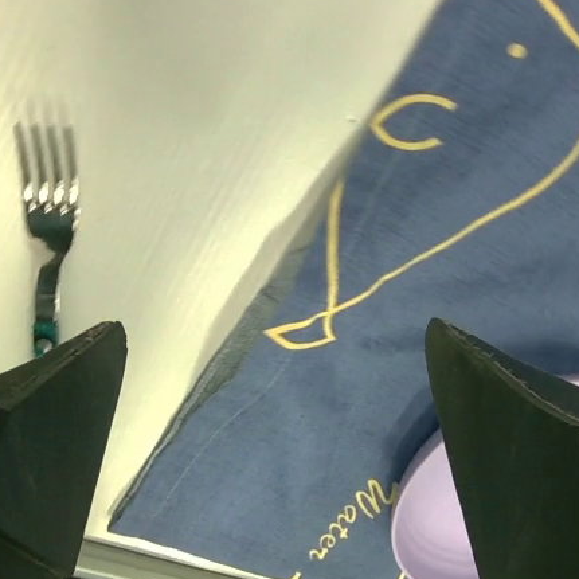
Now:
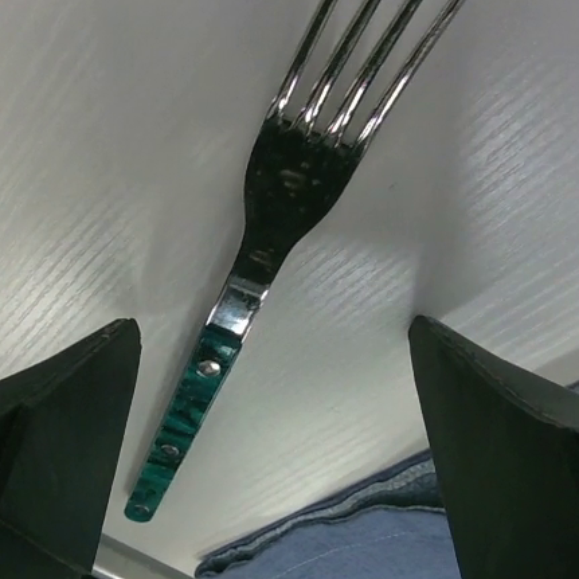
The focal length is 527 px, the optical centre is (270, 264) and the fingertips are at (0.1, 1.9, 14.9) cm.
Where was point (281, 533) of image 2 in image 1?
[149, 468]
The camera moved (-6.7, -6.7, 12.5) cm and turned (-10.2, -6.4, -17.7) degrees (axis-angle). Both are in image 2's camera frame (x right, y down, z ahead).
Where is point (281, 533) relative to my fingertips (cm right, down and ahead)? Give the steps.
Same point in image 1: (149, 468)
Lens distortion: small
Corrected for the turn = (149, 468) rotated by (10.2, 6.4, 17.7) degrees = (174, 330)
Shift in y = 330 − 533 = -203 px
Pixels from centre = 330 − 264 = 66 px
Depth = (focal length × move down − pixels from centre × move ahead) ÷ shift = (527 × (-6.7) − 66 × 12.5) ÷ (-203) = (-3530.9 − 825) ÷ (-203) = -4355.9 ÷ (-203) = 21.5 cm
Right of the camera = (x − centre x) × depth ÷ focal length = (281 − 270) × 21.5 ÷ 527 = 0.4 cm
Down from the camera = (y − centre y) × depth ÷ focal length = (533 − 264) × 21.5 ÷ 527 = 11.0 cm
From the fingertips = (right, down, depth) − fingertips = (0.4, 11.0, 21.5) − (0.1, 1.9, 14.9) = (0.3, 9.1, 6.6) cm
Would the fingertips close on that exact spot? no
